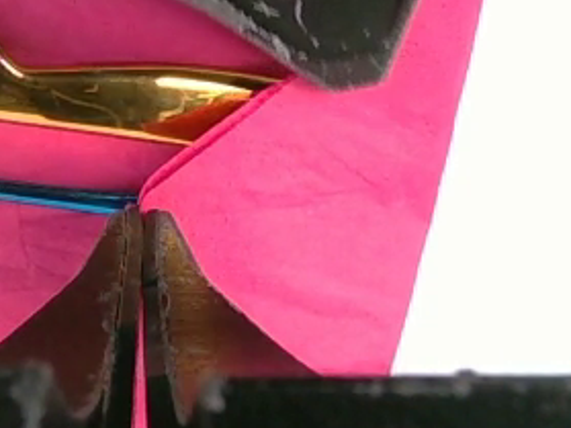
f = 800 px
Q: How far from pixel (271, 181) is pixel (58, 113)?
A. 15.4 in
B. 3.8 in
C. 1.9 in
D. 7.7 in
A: C.
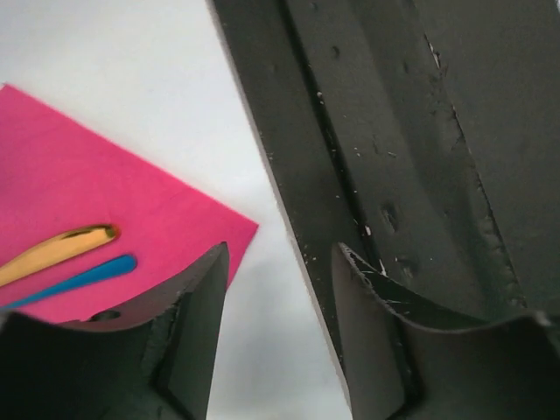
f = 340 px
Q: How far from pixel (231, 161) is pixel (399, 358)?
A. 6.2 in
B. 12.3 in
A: A.
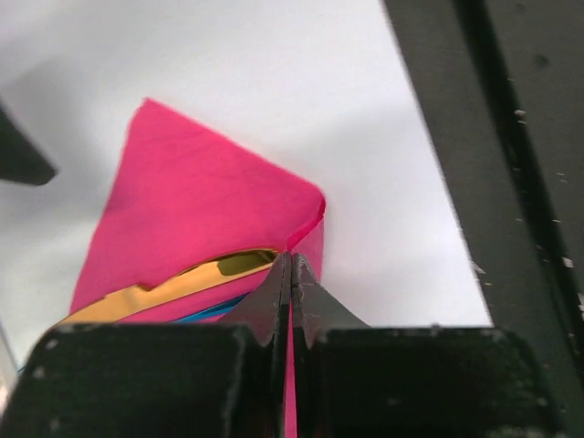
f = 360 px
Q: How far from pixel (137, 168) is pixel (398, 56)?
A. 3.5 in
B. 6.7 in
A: B.
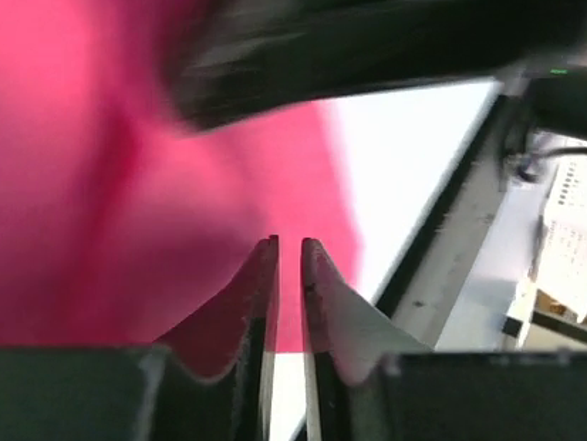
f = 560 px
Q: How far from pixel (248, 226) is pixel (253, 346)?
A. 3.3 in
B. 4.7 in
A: A.
